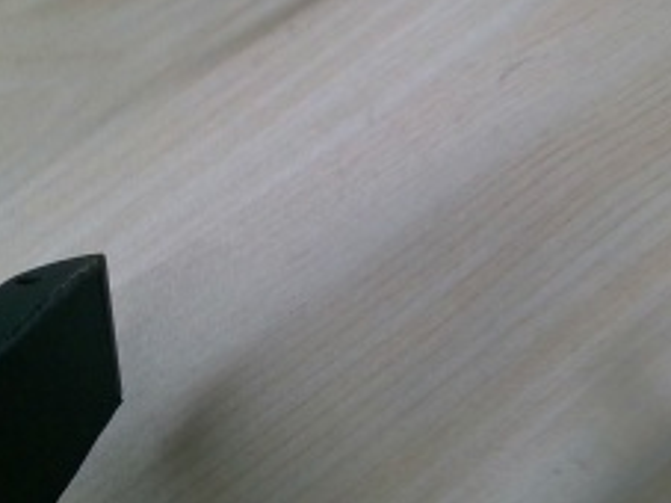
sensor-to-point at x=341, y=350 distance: 0.114 metres.
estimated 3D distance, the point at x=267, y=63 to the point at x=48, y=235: 0.057 metres.
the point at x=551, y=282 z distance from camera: 0.115 metres.
